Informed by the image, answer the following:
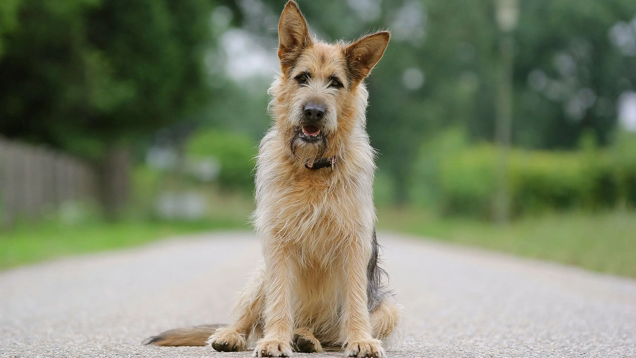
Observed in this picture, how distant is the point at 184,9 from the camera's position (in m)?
29.2

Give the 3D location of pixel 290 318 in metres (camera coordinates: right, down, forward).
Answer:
(-0.21, 1.07, 5.27)

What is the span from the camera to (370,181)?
5707mm

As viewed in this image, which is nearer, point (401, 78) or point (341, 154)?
point (341, 154)

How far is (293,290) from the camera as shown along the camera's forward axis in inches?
217

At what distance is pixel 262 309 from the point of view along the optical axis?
5672 millimetres

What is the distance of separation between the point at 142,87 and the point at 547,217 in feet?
54.3

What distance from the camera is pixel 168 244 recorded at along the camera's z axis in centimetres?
2180

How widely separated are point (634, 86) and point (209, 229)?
28.5 meters

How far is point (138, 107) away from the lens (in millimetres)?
28453

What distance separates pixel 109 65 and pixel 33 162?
5.65 m

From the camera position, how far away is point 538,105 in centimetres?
4684

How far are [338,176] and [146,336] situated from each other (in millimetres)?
2667

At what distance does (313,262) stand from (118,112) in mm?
24575

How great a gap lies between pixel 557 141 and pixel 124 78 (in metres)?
32.0

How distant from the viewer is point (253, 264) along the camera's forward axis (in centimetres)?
1442

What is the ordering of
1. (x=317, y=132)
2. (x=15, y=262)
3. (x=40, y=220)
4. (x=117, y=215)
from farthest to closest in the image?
(x=117, y=215) > (x=40, y=220) > (x=15, y=262) > (x=317, y=132)

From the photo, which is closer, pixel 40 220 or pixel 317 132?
pixel 317 132

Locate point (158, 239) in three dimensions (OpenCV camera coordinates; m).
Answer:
(-5.49, 2.10, 23.64)

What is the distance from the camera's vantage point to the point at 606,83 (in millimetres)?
43438

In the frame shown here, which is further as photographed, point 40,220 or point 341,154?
point 40,220

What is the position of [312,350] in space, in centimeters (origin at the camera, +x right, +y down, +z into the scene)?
(-4, 137, 547)

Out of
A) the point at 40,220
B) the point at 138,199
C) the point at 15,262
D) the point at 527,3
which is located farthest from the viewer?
the point at 527,3
